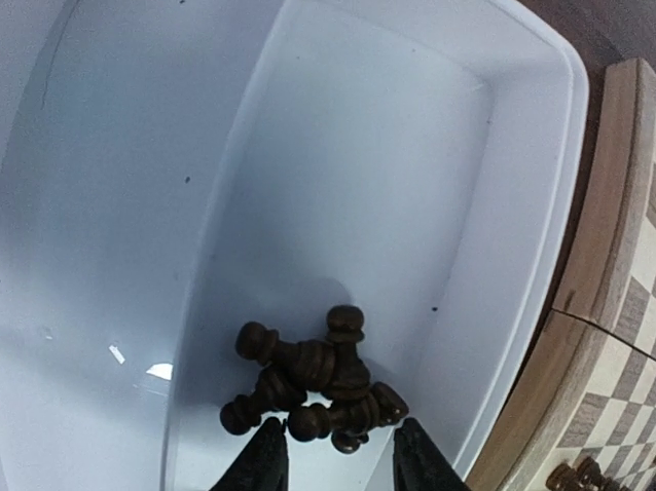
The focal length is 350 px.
the white tray at x=513, y=153 distance from lens	99 millimetres
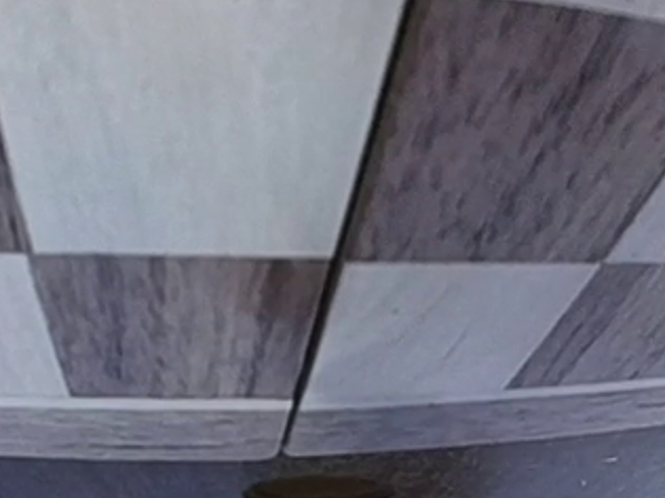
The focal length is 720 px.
the spot at pixel x=560, y=448 distance from lens	203 millimetres
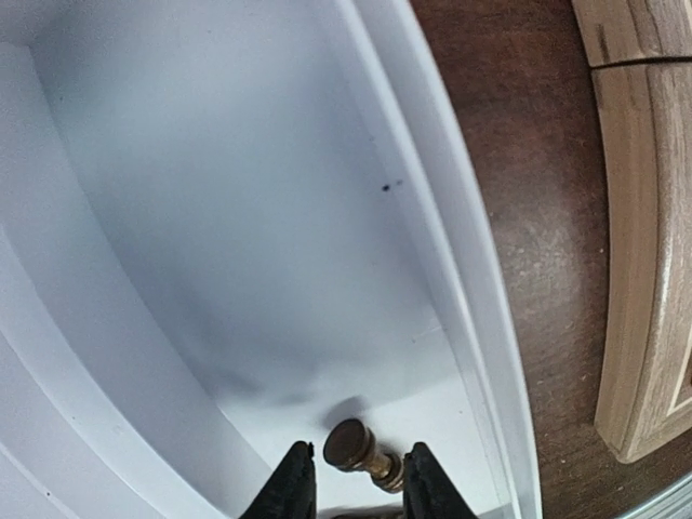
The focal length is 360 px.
the tray floor at x=216, y=215 distance from lens	86 millimetres
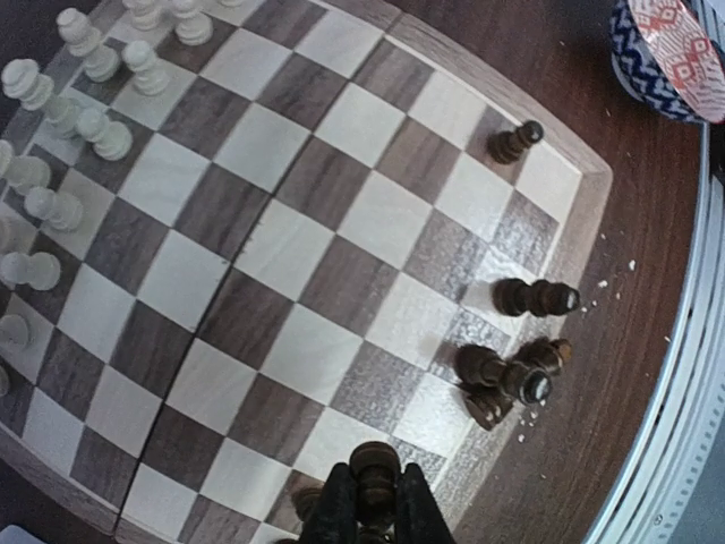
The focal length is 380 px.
the spot at pixel x=476, y=517 distance from lens	184 millimetres
